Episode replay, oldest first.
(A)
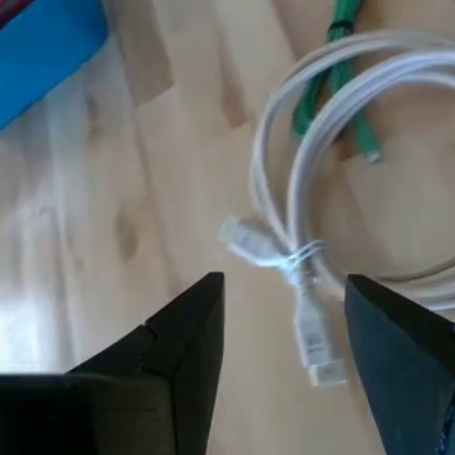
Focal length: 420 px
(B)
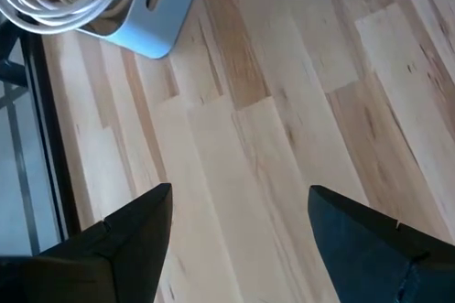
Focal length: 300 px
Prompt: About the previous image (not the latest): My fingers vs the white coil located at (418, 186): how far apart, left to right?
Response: right by 3.1in

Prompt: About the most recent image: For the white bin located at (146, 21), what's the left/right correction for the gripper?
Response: left by 3.0in

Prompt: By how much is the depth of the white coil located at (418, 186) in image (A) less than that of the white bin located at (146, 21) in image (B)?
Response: 2.3in

